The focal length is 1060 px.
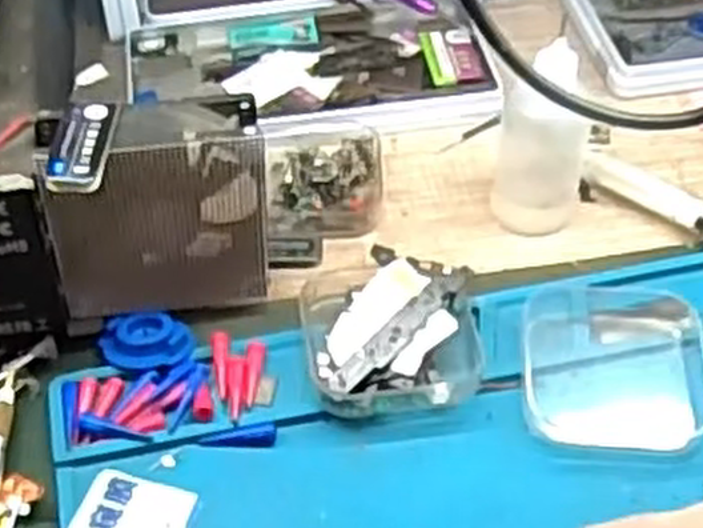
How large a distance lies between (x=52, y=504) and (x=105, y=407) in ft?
0.140

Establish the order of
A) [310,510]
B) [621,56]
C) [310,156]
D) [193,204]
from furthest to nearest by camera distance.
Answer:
[621,56], [310,156], [193,204], [310,510]

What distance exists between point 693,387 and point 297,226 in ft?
0.560

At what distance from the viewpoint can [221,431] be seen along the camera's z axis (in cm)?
38.0

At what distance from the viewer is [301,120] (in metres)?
0.513

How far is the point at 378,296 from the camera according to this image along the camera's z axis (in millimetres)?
403

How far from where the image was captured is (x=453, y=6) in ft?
1.838

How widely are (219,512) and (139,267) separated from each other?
104 millimetres

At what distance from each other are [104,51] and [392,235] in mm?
195

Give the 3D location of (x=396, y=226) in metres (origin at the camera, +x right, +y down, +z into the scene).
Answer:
(0.019, -0.016, 0.467)

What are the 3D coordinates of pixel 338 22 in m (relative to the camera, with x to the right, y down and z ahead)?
(-0.008, -0.126, 0.562)

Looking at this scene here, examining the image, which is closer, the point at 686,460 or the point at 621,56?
the point at 686,460

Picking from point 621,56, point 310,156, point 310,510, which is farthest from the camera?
point 621,56

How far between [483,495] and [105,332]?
156 mm

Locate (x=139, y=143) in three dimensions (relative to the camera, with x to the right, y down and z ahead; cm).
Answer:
(-7.5, -4.2, 36.8)

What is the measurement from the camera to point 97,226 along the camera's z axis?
0.388 metres

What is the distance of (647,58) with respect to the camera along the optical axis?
0.543 m

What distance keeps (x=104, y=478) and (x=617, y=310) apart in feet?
0.671

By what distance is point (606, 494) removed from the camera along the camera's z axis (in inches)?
14.48

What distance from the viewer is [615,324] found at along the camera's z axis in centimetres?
41.7

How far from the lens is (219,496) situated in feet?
1.193

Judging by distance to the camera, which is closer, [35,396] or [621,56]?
[35,396]
